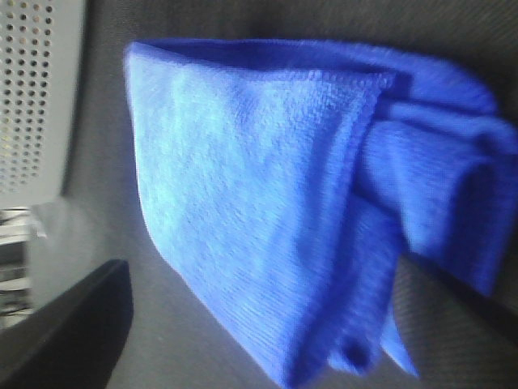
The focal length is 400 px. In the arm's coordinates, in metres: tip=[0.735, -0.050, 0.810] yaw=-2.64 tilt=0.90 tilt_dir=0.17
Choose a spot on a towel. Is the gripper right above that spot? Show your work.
Towel: pixel (301, 162)
Spot straight below the gripper: (314, 268)
Offset right in the image ≈ -0.008 m
Offset up in the image ≈ 0.035 m
Image right, in the arm's axes = (cos(yaw), sin(yaw)) = (cos(-2.64), sin(-2.64)) = (-0.877, -0.481)
Image up, in the arm's axes = (-sin(yaw), cos(yaw)) = (0.481, -0.877)
Move = offset right × image right + offset up × image up = -0.008 × (-0.877, -0.481) + 0.035 × (0.481, -0.877) = (0.024, -0.027) m
Target = tip + move = (0.735, -0.050) + (0.024, -0.027) = (0.759, -0.077) m
Distance to move = √(0.024² + (-0.027)²) = 0.036 m
Lined up (within 0.02 m)? 0.036 ≥ 0.02, so no
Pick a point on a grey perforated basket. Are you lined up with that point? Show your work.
Grey perforated basket: pixel (40, 30)
Spot straight below the gripper: (314, 268)
Offset right in the image ≈ -0.312 m
Offset up in the image ≈ 0.134 m
Image right, in the arm's axes = (cos(yaw), sin(yaw)) = (cos(-2.64), sin(-2.64)) = (-0.877, -0.481)
Image up, in the arm's axes = (-sin(yaw), cos(yaw)) = (0.481, -0.877)
Move = offset right × image right + offset up × image up = -0.312 × (-0.877, -0.481) + 0.134 × (0.481, -0.877) = (0.338, 0.033) m
Target = tip + move = (0.735, -0.050) + (0.338, 0.033) = (1.073, -0.017) m
Distance to move = √(0.338² + 0.033²) = 0.340 m
Lined up (within 0.02 m)? 0.340 ≥ 0.02, so no
